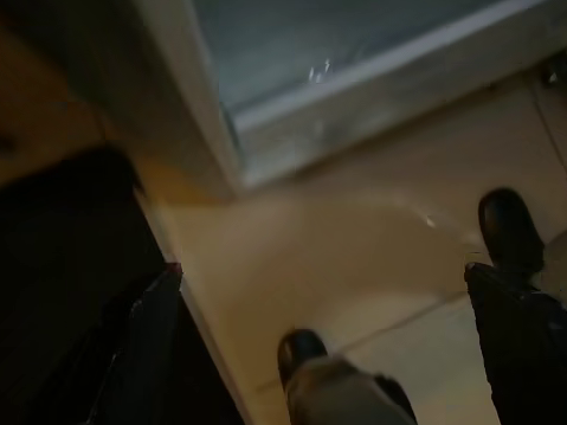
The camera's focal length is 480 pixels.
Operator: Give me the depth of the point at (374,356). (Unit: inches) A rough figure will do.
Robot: I'd say 25 in.
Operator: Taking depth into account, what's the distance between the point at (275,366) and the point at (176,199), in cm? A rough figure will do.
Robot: About 26 cm.
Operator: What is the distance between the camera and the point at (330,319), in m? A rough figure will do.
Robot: Looks like 0.63 m.
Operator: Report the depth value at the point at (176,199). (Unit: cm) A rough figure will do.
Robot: Estimated at 63 cm.
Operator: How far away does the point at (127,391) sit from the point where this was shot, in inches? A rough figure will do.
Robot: The camera is 3 in from the point at (127,391).
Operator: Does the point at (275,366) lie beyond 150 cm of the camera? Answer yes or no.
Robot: No.
